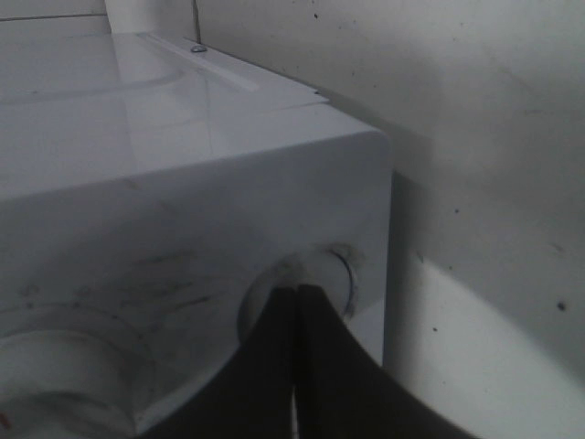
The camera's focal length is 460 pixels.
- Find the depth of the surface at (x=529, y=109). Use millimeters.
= 101
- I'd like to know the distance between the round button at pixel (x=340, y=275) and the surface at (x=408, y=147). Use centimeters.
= 4.7
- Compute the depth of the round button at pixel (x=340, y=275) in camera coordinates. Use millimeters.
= 124
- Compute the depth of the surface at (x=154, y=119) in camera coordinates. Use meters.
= 0.126
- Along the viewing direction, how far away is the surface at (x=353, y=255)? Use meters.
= 0.124
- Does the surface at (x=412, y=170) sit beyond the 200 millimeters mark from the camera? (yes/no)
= No
